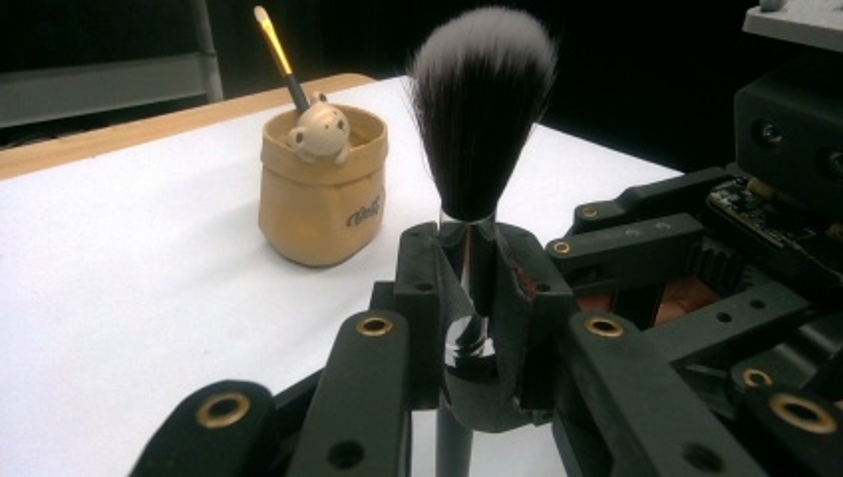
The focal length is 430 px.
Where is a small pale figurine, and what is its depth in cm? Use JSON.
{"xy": [317, 138], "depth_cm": 21.7}
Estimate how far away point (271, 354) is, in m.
0.222
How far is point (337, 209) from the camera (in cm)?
25.4
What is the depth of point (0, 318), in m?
0.222
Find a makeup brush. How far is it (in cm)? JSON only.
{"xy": [297, 88], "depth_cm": 27.1}
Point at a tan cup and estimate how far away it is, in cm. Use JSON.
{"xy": [323, 197], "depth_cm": 24.7}
